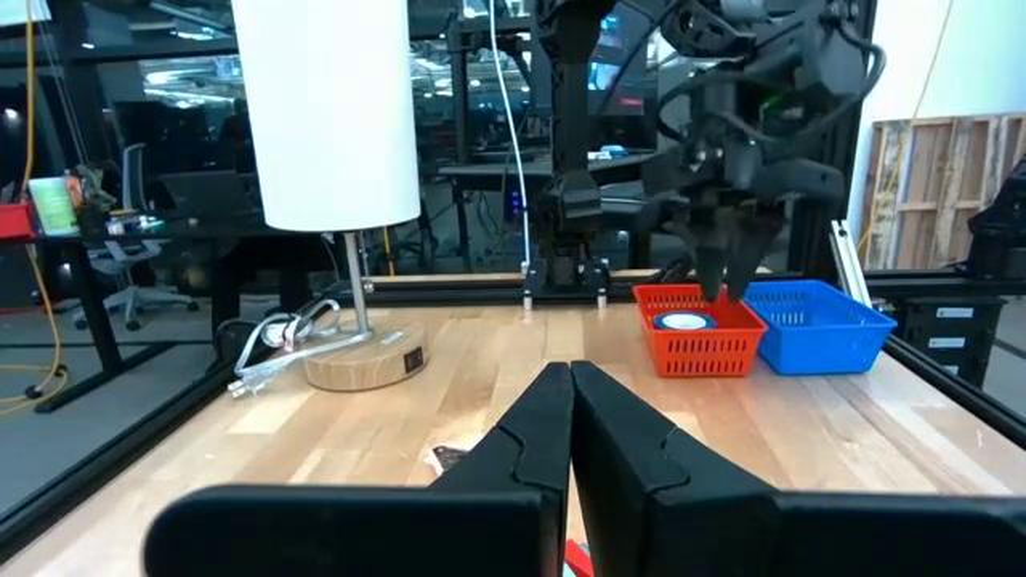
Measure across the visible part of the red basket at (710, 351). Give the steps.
Physical span ~ 11.7 cm
Opposite edges: (645, 330), (765, 330)
Apparent span = 765 - 645 = 120 px
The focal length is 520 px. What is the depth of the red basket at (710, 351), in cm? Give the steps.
Depth = focal length * physical span / apparent span = 520 * 11.7 / 120 = 50.7 cm
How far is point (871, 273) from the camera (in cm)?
78.4
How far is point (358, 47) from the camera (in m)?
0.444
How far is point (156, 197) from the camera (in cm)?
351.5
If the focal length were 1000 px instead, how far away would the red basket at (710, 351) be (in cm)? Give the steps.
Depth = focal length * physical span / apparent span = 1000 * 11.7 / 120 = 97.5 cm
